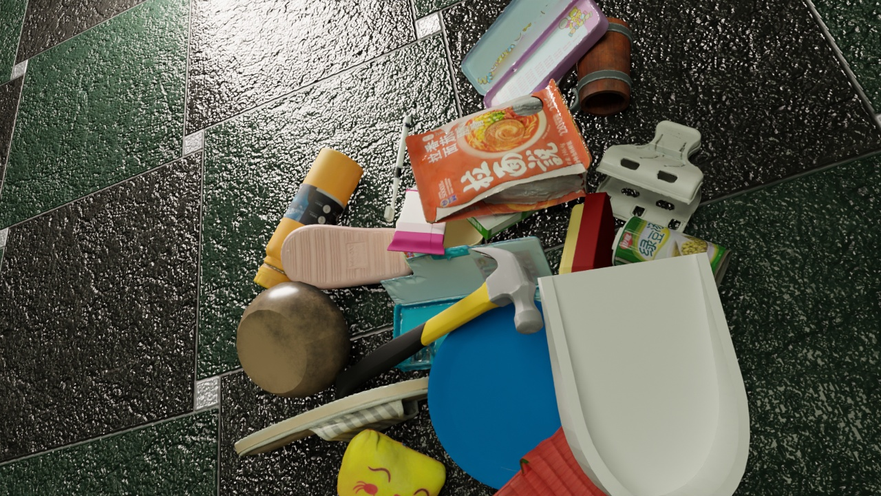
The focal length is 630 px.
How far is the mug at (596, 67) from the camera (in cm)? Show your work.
Opposite edges: (611, 17), (598, 115)
Real size across the line of sight ≈ 13.9 cm
Size in the image = √((611 - 598)² + (115 - 17)²) = 99 px
Depth = focal length · real size / size in the image = 630 · 13.9 / 99 = 88.5 cm
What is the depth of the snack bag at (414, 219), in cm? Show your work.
Opposite edges: (415, 188), (415, 253)
Real size across the line of sight ≈ 8.6 cm
Size in the image = 253 - 188 = 65 px
Depth = focal length · real size / size in the image = 630 · 8.6 / 65 = 83.4 cm
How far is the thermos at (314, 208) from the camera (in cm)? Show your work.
Opposite edges: (343, 153), (266, 289)
Real size across the line of sight ≈ 24.2 cm
Size in the image = √((343 - 266)² + (289 - 153)²) = 156 px
Depth = focal length · real size / size in the image = 630 · 24.2 / 156 = 97.7 cm
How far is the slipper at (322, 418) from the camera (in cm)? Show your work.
Opposite edges: (237, 454), (428, 390)
Real size across the line of sight ≈ 25.5 cm
Size in the image = √((428 - 237)² + (454 - 390)²) = 201 px
Depth = focal length · real size / size in the image = 630 · 25.5 / 201 = 79.9 cm
